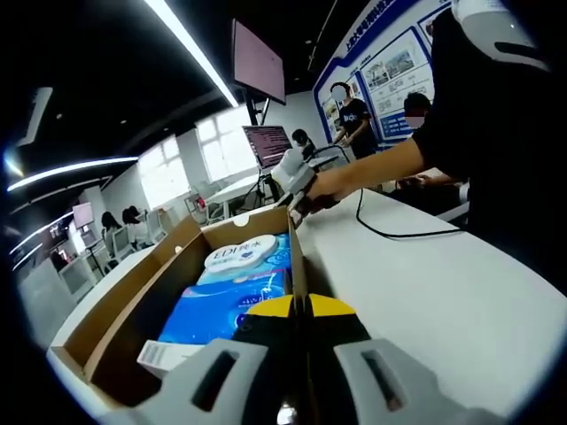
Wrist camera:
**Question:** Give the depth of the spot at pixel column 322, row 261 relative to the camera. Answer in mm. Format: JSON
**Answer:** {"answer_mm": 282}

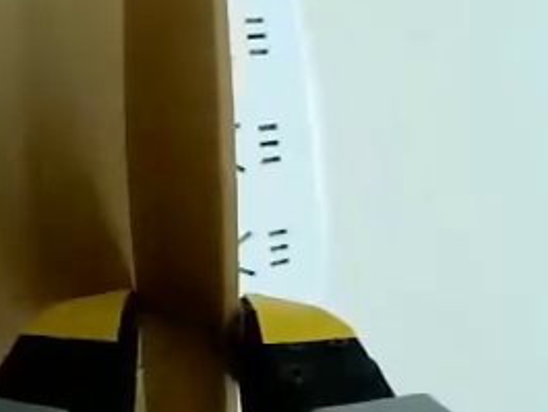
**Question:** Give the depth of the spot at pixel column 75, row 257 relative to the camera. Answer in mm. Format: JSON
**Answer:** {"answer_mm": 118}

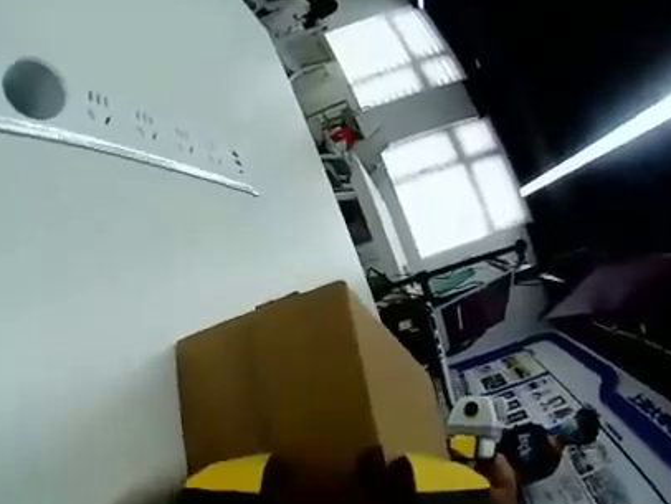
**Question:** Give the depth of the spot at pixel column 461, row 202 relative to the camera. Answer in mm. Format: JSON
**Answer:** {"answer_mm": 4876}

